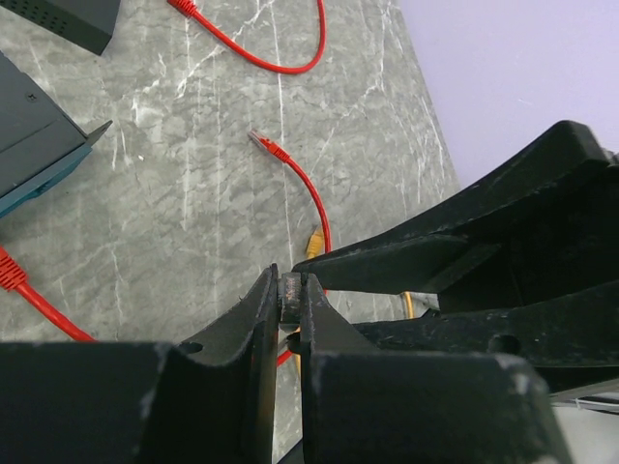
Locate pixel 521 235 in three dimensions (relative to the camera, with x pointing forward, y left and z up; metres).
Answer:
(0.147, -0.084, 0.000)

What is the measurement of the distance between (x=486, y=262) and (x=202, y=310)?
0.198 meters

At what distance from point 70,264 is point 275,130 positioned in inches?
8.84

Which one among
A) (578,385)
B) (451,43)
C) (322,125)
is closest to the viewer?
(578,385)

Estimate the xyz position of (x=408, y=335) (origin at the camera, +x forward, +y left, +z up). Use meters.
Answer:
(0.130, -0.035, -0.035)

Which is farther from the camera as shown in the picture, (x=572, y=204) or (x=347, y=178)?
(x=347, y=178)

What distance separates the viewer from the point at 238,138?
34.0 cm

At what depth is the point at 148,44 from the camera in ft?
0.966

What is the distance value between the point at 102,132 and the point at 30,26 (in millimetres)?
91

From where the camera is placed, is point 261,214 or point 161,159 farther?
point 261,214

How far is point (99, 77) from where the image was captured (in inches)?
10.25

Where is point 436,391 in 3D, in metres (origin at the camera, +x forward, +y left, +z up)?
(0.031, -0.011, -0.013)

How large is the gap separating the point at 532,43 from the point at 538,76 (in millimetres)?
53

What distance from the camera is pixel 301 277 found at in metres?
0.136

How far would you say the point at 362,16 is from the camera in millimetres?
573

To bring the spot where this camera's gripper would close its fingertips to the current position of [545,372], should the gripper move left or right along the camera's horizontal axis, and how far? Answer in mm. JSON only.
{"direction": "right", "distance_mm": 81}

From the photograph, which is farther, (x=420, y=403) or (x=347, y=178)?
(x=347, y=178)

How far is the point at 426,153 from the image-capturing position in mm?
631

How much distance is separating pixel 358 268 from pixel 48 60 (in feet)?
0.783

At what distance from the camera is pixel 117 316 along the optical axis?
0.774 feet

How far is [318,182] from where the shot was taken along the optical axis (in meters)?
0.408

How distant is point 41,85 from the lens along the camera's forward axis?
0.233m

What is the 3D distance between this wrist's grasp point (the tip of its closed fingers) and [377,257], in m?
0.036

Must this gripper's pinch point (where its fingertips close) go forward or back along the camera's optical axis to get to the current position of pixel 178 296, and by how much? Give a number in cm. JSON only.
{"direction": "forward", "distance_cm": 11.9}

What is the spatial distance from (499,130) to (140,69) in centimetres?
60.4

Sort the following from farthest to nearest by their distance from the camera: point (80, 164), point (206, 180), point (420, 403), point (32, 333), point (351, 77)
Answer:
point (351, 77) → point (206, 180) → point (80, 164) → point (32, 333) → point (420, 403)

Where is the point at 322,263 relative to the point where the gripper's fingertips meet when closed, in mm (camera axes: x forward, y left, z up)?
(11, -12, 5)
